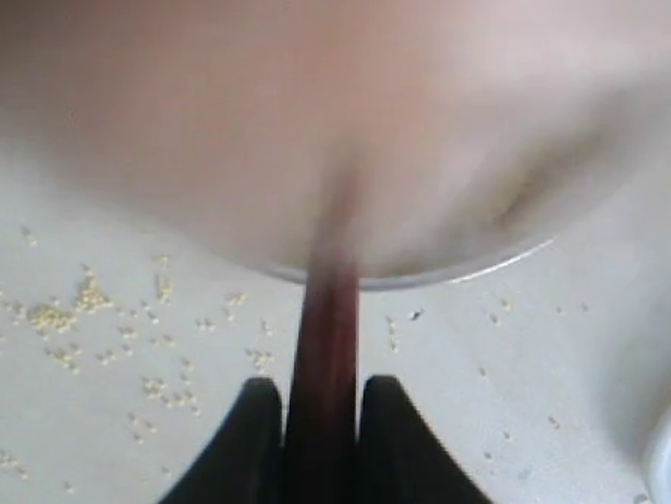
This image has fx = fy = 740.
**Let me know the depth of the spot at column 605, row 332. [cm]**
It's about 25.0 cm away.

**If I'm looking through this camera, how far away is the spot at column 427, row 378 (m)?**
Around 0.240 m.

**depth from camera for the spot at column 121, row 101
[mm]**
It's about 188 mm away.

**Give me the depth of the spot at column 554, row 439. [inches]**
Around 10.3 in.

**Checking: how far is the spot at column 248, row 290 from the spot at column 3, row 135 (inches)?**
Roughly 3.0 in.

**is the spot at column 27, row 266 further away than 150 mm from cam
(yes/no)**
yes

